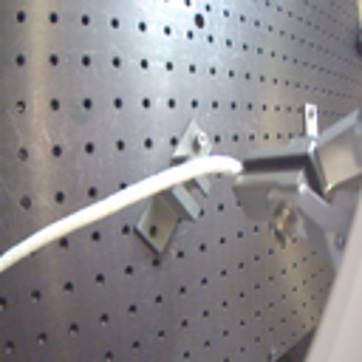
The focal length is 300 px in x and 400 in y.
Measured from the camera, the grey clip seen at (170, 210) is 24.8 centimetres away.
Measured from the camera, the spot at pixel (111, 272) is 22.2 centimetres away.
Measured from the camera, the spot at pixel (69, 187) is 20.3 centimetres away.
